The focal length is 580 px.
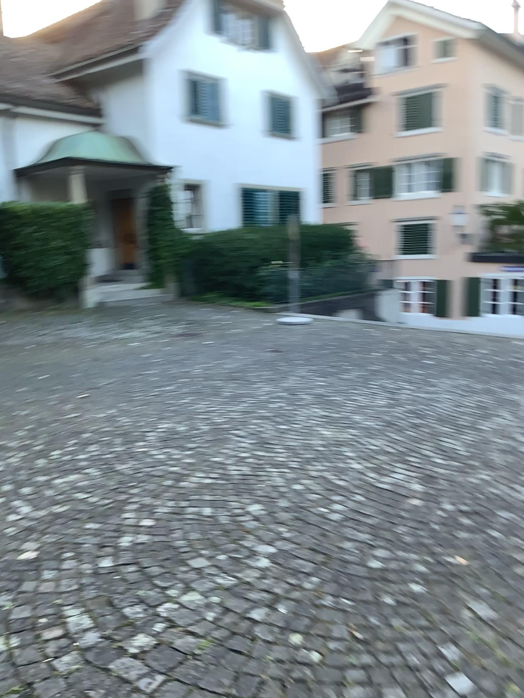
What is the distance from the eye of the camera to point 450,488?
352 centimetres

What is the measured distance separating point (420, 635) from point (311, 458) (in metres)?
1.96

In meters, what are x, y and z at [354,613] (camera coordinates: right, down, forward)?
(0.36, 1.04, 2.22)

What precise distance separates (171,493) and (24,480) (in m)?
0.91

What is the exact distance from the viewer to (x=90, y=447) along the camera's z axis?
4.11 meters

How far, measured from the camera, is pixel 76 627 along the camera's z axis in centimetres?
208

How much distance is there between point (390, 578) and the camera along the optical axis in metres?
2.48

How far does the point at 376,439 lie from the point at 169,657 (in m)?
2.83

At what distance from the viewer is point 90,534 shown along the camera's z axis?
2.80 meters

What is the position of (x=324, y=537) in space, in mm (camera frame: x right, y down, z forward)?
(315, 965, 2848)

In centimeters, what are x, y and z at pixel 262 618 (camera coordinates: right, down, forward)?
(0, 104, 216)

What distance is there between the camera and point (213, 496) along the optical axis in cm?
331

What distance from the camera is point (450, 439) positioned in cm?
449

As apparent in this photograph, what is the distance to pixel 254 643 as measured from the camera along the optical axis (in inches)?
79.2

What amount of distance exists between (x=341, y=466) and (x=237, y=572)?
1537mm

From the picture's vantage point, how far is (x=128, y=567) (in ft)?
8.20
